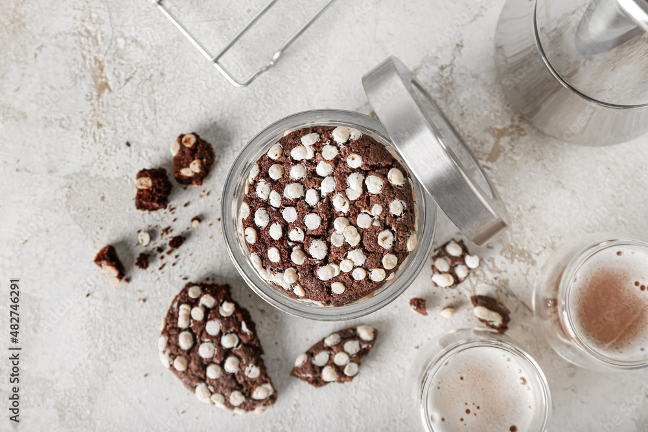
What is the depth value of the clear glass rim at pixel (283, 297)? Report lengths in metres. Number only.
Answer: 0.280
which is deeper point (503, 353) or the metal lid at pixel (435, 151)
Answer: point (503, 353)
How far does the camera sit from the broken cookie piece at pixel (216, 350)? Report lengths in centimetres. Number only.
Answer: 30.0
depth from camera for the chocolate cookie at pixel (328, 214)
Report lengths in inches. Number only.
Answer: 10.4
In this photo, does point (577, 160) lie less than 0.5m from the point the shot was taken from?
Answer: yep
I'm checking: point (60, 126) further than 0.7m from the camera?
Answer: nope
